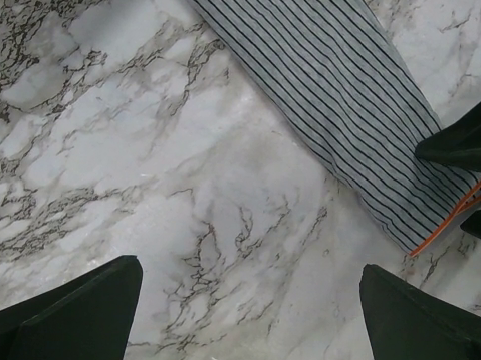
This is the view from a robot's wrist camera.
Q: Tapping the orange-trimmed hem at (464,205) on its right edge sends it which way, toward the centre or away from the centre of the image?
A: Toward the centre
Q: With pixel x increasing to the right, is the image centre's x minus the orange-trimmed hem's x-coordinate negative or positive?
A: Negative
